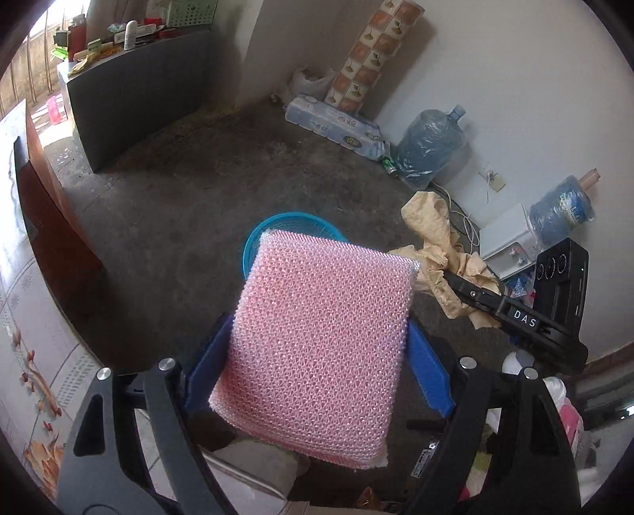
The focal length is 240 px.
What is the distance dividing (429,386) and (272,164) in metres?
0.913

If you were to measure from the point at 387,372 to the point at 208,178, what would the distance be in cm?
82.7

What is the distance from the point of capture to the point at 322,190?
2.974 ft

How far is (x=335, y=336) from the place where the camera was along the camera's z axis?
9.2 cm

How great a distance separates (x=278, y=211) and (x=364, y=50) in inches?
32.82

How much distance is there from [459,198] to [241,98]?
1317 millimetres

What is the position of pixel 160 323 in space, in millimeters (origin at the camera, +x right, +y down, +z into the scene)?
(-403, 178, 509)

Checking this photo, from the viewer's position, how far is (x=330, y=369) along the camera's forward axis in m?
0.086

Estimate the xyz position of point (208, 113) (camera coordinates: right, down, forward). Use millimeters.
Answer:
(-493, -622, 876)

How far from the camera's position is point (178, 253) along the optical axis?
604 millimetres

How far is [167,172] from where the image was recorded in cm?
69.0

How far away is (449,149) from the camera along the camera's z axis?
941 millimetres

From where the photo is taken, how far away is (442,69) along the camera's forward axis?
32.67 inches

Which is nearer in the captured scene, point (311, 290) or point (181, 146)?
point (311, 290)

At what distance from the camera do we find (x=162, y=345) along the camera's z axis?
1.601ft
